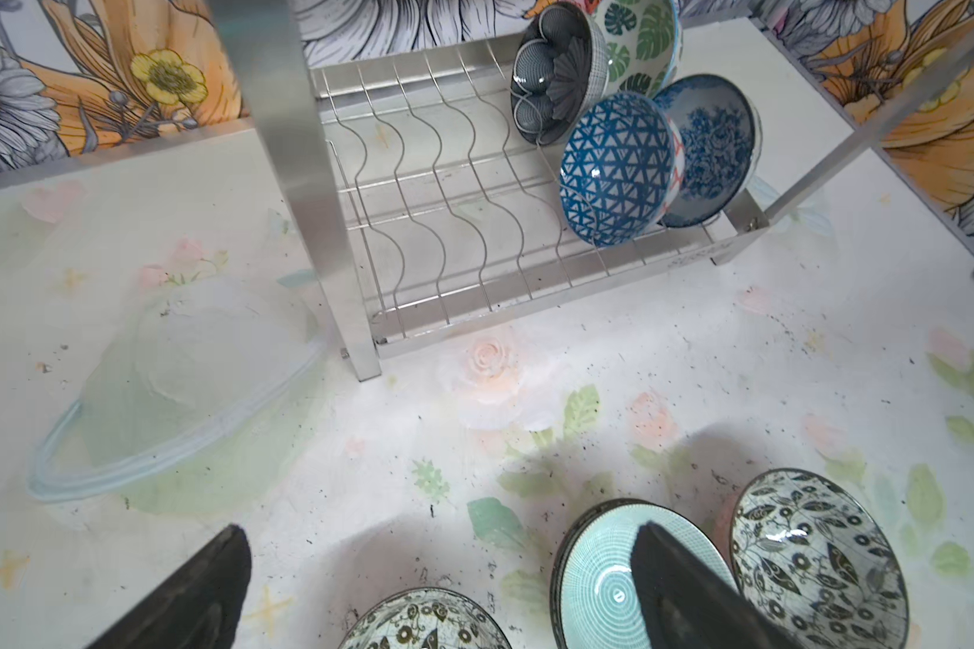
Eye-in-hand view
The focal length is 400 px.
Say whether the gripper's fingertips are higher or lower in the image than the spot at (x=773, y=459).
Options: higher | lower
lower
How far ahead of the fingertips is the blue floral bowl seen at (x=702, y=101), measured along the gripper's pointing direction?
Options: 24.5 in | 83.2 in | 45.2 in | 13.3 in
13.3 in
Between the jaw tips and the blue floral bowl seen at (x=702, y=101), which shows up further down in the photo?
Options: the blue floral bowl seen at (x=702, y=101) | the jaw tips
the jaw tips
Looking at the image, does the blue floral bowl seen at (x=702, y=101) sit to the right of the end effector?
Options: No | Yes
Yes
